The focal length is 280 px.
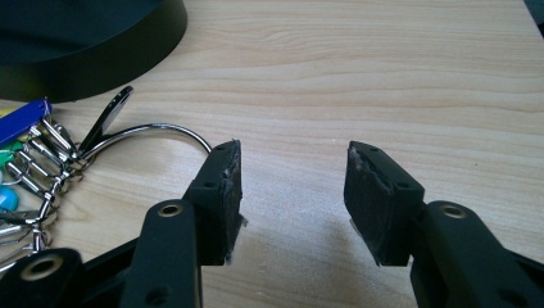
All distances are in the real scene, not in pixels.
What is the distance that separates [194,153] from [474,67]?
0.17 metres

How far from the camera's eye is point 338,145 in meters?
0.14

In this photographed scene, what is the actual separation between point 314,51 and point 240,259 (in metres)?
0.14

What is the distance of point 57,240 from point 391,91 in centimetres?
18.6

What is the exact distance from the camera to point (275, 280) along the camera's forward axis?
0.359 ft

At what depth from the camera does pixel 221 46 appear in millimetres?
199

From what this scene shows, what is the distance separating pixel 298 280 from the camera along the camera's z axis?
109 mm

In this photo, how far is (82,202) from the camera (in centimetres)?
13.5

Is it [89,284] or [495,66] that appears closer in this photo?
[89,284]

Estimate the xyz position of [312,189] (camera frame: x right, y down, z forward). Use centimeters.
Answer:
(1.9, 1.7, 13.1)

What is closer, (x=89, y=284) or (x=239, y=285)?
(x=89, y=284)

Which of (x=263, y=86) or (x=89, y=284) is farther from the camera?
(x=263, y=86)

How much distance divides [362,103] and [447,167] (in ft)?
0.18

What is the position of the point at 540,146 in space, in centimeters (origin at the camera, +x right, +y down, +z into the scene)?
(13.0, -0.3, 13.4)

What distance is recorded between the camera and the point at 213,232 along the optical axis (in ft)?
0.24

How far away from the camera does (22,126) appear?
0.15 m

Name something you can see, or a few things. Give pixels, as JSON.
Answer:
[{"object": "ring", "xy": [162, 128]}]

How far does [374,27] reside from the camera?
0.20 meters
